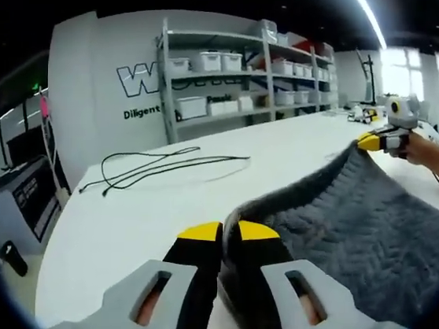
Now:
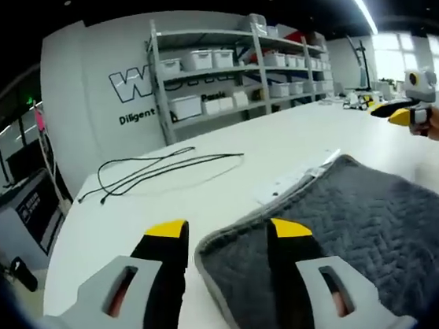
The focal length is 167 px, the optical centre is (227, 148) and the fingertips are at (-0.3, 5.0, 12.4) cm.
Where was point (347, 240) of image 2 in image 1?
[348, 244]
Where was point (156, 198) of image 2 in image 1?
[161, 195]
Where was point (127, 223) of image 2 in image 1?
[130, 218]
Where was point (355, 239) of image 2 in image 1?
[356, 244]
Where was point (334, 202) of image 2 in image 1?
[336, 208]
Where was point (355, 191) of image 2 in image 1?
[356, 199]
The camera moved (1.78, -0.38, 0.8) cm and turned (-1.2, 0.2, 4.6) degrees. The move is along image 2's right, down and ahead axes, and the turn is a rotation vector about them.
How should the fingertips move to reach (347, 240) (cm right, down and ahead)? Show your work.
In image 1: (348, 244)
Lens distortion: too large to triangulate
Estimated depth: about 13.5 cm
Right of the camera: about 14.1 cm
Down from the camera: about 10.8 cm
Offset = (right, down, depth) - fingertips = (14.1, 10.8, 13.5) - (-0.3, 5.0, 12.4) = (14.4, 5.8, 1.1) cm
Would closing now pinch that exact spot? no
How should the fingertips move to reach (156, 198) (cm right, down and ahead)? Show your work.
In image 1: (161, 195)
Lens distortion: small
Corrected for the turn = (161, 195) rotated by (1.2, -0.2, -4.6) degrees = (165, 196)
Disparity in x = 165 - 156 = 9 px, too small to triangulate
Estimated depth: about 33.2 cm
Right of the camera: about -15.5 cm
Down from the camera: about 11.1 cm
Offset = (right, down, depth) - fingertips = (-15.5, 11.1, 33.2) - (-0.3, 5.0, 12.4) = (-15.2, 6.1, 20.8) cm
Would closing now pinch that exact spot? no
